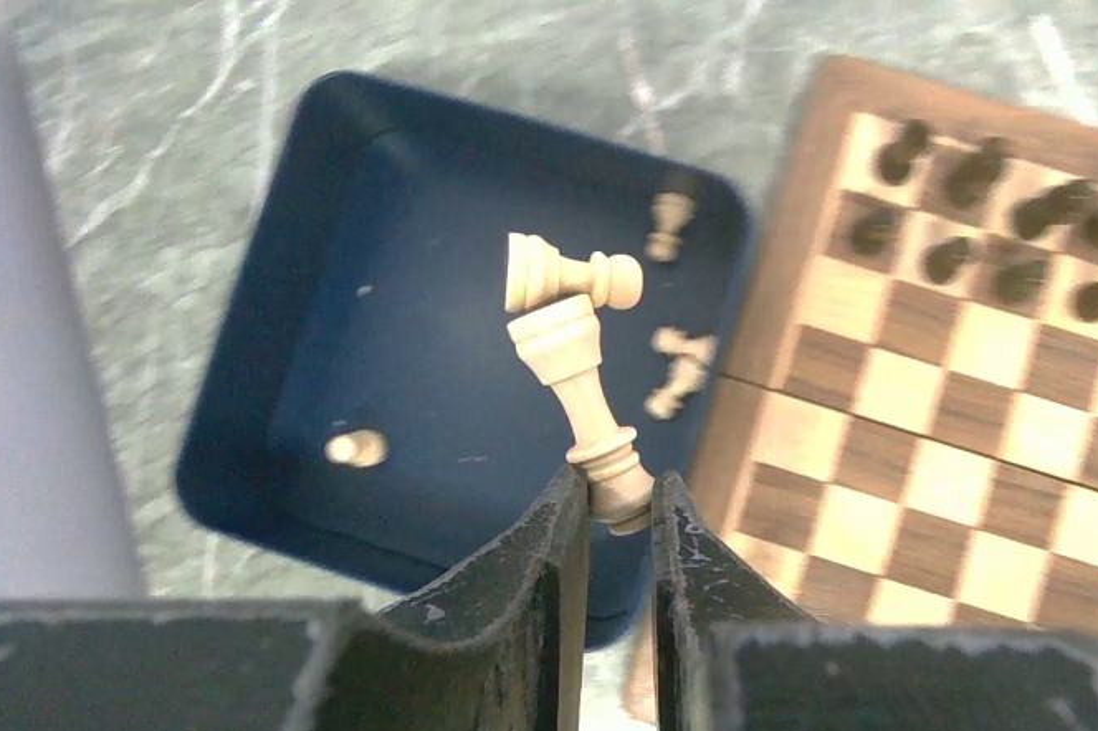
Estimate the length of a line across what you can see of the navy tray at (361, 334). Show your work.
Actual size ≈ 19.2 cm
Edges: (396, 590), (538, 123)
Apparent size = √((538 - 396)² + (590 - 123)²) = 488 px
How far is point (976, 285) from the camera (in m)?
0.289
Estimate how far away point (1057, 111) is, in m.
0.316
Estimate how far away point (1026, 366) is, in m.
0.286
